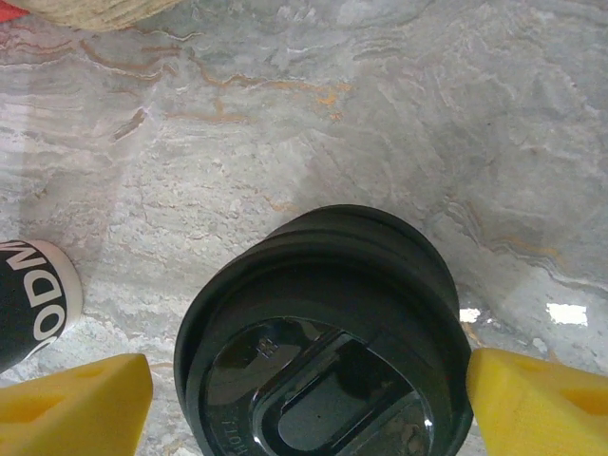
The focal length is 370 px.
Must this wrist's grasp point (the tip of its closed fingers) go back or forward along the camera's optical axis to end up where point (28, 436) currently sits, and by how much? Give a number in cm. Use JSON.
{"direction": "back", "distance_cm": 3.6}

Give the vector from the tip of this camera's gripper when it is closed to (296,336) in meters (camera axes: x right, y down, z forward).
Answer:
(-0.003, -0.007, 0.003)

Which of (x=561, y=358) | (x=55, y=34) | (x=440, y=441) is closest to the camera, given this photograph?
(x=440, y=441)

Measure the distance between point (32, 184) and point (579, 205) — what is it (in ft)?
0.896

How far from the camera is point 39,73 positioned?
200 mm

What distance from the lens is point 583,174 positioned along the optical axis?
0.123 meters

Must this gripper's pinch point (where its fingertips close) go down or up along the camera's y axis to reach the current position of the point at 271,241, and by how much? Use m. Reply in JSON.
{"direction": "up", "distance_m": 0.031}

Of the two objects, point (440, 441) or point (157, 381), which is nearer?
point (440, 441)

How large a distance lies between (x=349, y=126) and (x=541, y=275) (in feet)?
0.296

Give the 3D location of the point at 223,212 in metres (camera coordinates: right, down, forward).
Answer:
(-0.038, -0.008, 0.175)

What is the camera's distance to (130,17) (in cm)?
12.3

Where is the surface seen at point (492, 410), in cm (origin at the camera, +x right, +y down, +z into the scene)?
(4.2, 4.1, 8.3)

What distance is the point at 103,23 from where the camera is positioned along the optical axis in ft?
0.404

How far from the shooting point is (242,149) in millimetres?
165

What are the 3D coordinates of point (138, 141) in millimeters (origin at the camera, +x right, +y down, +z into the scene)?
(-84, -44, 185)

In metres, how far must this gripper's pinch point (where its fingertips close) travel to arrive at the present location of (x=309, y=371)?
0.005

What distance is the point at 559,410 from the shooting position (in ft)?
0.205

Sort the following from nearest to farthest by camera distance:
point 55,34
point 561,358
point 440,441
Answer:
point 440,441 < point 561,358 < point 55,34

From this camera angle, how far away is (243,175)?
168 millimetres

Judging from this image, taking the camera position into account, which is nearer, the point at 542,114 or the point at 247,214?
the point at 542,114

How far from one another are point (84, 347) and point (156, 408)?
0.061 metres

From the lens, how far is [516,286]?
136mm

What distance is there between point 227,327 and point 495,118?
0.113 metres

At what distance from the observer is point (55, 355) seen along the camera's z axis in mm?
242

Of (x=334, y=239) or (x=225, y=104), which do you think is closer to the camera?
(x=334, y=239)

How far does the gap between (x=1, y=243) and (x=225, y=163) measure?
143 millimetres

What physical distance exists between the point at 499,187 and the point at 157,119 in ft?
0.504
